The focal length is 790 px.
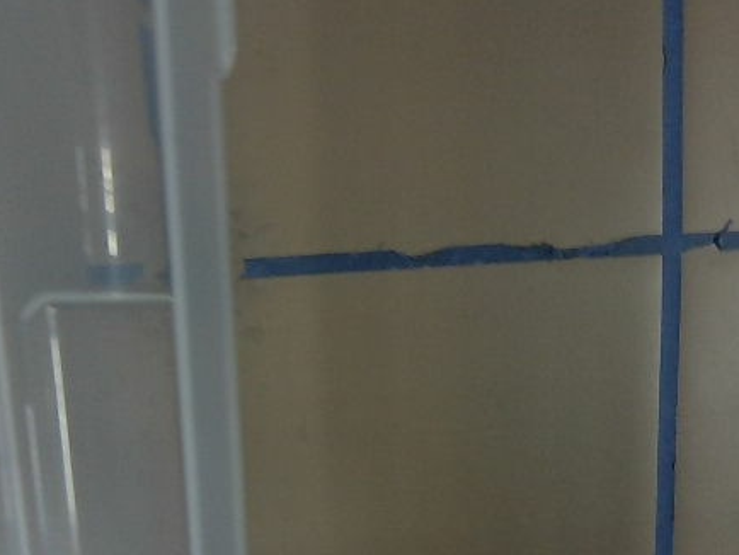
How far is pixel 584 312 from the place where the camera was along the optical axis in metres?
0.39

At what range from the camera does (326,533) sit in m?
0.41

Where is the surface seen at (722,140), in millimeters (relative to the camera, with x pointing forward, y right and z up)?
(370, 171, 67)

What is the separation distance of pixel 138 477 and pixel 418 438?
0.14 m

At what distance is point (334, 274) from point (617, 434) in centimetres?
16.9

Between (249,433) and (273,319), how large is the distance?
61mm

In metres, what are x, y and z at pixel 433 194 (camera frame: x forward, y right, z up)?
(0.378, 0.031, 0.040)

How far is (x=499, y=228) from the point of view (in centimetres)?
38.1

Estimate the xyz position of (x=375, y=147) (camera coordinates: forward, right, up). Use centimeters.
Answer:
(37.5, 0.3, 6.1)

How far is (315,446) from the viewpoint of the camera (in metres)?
0.40

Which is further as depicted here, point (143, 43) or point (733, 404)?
point (733, 404)

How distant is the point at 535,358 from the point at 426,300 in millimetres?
63

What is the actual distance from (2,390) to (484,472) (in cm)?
24.4

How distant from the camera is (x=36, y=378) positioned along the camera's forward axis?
1.310ft

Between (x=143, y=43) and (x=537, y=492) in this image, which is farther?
(x=537, y=492)

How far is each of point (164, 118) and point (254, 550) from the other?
22.3 centimetres

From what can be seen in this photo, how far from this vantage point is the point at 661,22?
0.36 metres

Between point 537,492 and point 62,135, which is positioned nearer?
point 62,135

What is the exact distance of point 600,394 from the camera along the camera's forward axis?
15.57 inches

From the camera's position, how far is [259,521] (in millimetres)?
412

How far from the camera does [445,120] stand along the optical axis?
1.220 ft
